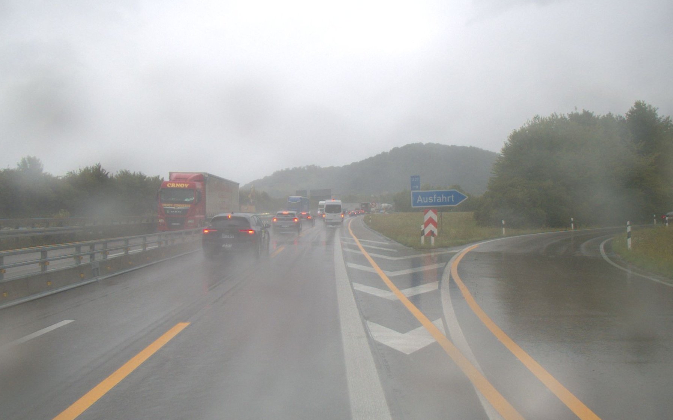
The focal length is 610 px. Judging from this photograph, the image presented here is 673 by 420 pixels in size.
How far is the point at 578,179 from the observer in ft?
208

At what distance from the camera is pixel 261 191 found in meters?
17.8

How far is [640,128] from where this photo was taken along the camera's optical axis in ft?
252

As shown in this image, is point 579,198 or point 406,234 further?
point 579,198

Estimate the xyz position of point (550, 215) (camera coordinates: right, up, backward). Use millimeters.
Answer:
(20944, -480, -59409)

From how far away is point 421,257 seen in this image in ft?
93.7

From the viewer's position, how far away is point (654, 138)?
76459 mm

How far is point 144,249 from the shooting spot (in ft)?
55.4

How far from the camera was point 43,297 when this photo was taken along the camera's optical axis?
10.8m

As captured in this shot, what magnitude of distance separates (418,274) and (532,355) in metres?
22.1

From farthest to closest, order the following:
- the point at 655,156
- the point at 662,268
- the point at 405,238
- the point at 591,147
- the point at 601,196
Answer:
1. the point at 655,156
2. the point at 591,147
3. the point at 601,196
4. the point at 405,238
5. the point at 662,268

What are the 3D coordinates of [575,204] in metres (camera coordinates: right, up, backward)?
(24.56, 0.52, -62.29)

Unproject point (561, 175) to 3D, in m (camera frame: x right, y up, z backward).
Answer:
(24.39, 3.59, -65.53)

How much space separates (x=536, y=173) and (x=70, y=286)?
58102mm

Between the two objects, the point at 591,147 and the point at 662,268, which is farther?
the point at 591,147

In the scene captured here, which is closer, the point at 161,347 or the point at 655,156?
the point at 161,347

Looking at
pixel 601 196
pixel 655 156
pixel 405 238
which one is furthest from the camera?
pixel 655 156

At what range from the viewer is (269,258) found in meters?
17.8

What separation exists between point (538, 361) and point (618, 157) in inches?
2794

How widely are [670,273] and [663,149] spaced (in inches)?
2721

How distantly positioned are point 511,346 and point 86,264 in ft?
29.8

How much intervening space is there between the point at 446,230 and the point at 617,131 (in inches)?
2318

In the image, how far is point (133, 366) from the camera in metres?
5.96
